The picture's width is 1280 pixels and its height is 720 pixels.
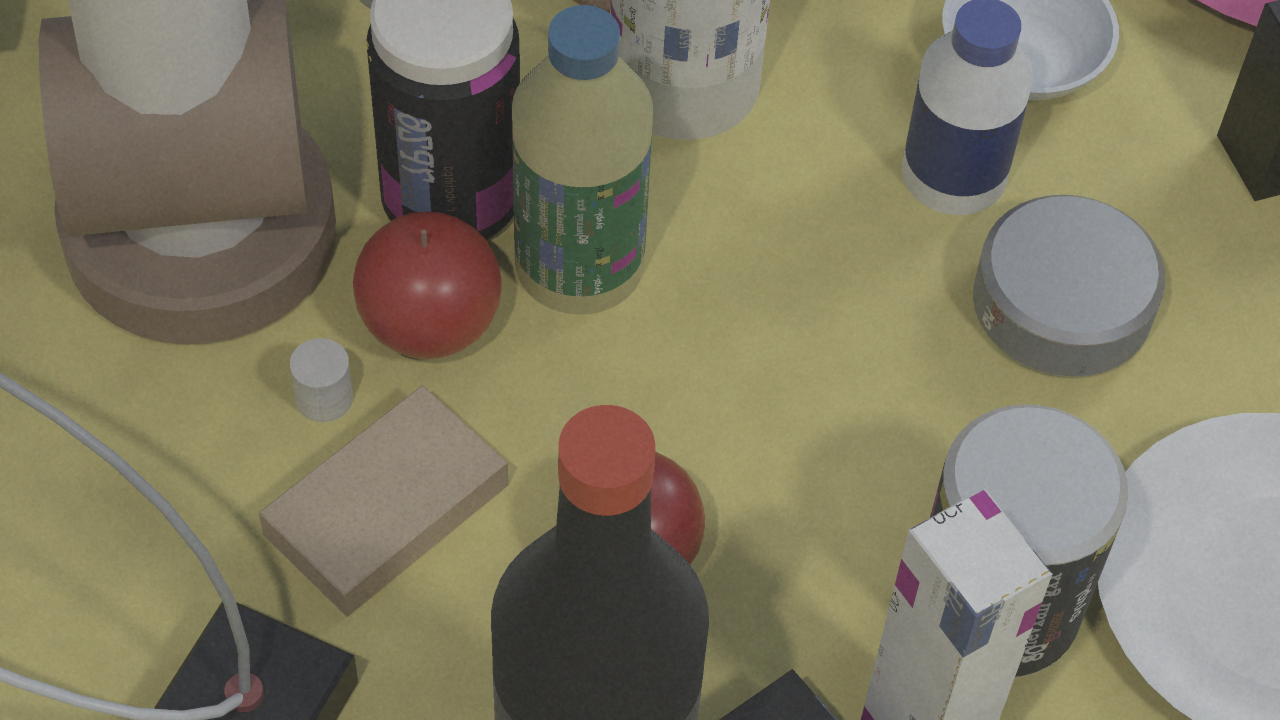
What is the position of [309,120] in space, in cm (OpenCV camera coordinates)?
(-16.2, -11.8, 120.5)

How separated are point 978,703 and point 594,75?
30.4 cm

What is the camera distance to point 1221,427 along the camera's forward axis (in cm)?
110.7

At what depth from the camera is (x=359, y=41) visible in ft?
4.048

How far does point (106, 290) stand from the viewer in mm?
1108

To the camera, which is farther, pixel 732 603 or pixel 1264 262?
pixel 1264 262

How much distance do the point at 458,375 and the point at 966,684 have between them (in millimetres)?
313

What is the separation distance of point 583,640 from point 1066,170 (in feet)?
1.599

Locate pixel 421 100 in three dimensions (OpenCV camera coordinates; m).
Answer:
(-0.095, -0.113, 1.069)

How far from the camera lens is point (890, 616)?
3.081 ft

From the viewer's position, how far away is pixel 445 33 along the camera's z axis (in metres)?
1.062

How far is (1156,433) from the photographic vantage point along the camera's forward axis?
1122 mm

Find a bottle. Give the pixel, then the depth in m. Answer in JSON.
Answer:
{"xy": [600, 593], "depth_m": 0.803}

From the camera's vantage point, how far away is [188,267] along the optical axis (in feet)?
3.649

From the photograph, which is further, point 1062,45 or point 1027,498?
point 1062,45

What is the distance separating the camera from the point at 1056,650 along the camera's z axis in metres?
1.039

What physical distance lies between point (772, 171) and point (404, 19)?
0.220 meters

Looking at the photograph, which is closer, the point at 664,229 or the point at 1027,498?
the point at 1027,498
